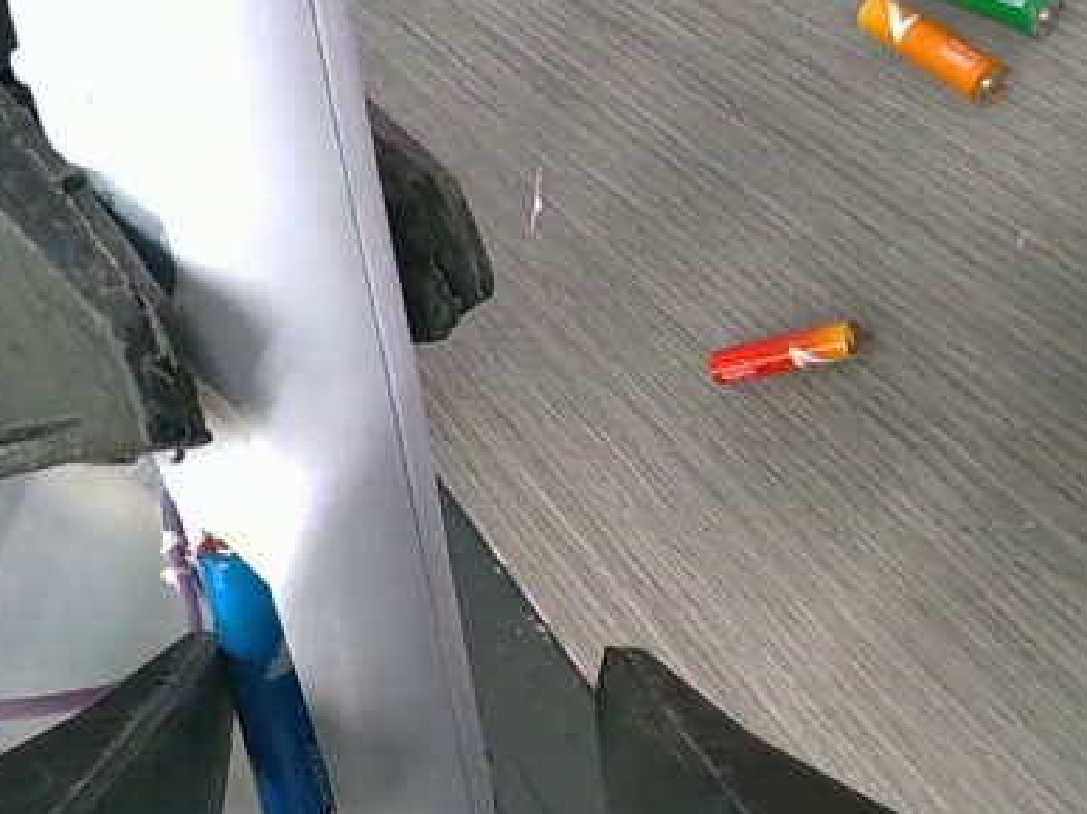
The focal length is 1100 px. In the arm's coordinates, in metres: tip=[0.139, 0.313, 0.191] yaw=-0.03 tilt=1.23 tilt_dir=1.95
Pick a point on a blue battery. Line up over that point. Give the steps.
Blue battery: at (251, 641)
Where the gripper would land: (965, 690)
Gap right in the image ≈ 0.005 m (as if seen from straight overhead; perspective puts the point's pixel left of the landing spot)
Gap up in the image ≈ 0.001 m
Image right, in the arm's axes = (cos(yaw), sin(yaw)) = (cos(-0.03), sin(-0.03)) = (1.000, -0.030)
Image up, in the arm's axes = (-sin(yaw), cos(yaw)) = (0.030, 1.000)
Move = gap right × image right + gap up × image up = 0.005 × (1.000, -0.030) + 0.001 × (0.030, 1.000) = (0.005, 0.001) m
Goal = tip + move = (0.139, 0.313) + (0.005, 0.001) = (0.144, 0.314) m
Distance to move = √(0.005² + 0.001²) = 0.005 m
Lined up already (within 0.02 m)? 0.005 < 0.02, so yes
